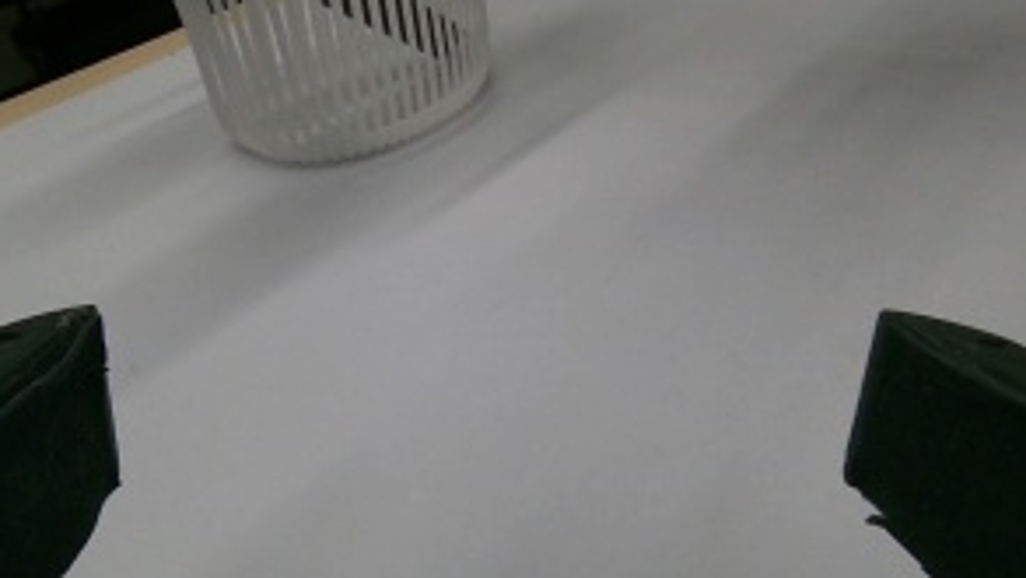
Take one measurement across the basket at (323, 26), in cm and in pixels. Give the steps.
Real size ≈ 12.3 cm
Edges: (190, 38), (488, 38)
Apparent size = 488 - 190 = 298 px
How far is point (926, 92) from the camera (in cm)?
30.5
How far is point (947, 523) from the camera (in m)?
0.078
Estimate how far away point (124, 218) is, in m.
0.303
